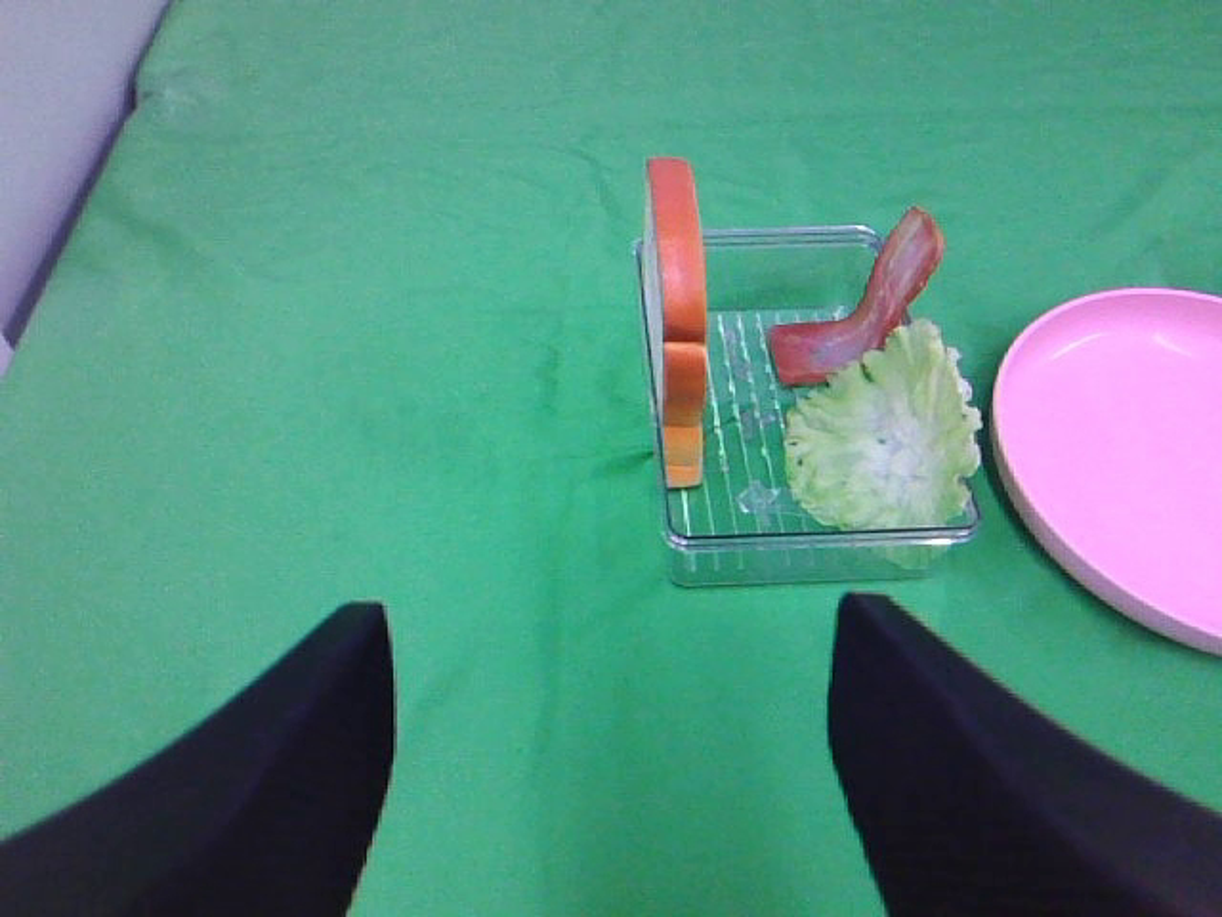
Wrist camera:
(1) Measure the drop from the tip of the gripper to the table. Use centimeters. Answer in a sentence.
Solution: The tips are 27.0 cm up.
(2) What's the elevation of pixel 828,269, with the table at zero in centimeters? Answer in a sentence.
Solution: It's 2.6 cm up.
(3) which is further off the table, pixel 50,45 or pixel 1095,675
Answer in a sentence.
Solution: Pixel 50,45 is higher.
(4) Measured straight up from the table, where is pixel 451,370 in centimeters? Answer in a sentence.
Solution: Its height is 0.0 cm.
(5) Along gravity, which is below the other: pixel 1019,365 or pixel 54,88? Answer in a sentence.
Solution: Pixel 1019,365 is lower.
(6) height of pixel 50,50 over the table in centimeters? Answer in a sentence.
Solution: It's 6.1 cm up.
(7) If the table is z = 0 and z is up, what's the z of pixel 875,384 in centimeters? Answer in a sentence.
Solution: It's 2.1 cm up.
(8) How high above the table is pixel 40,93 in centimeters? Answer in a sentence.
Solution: Its height is 5.0 cm.
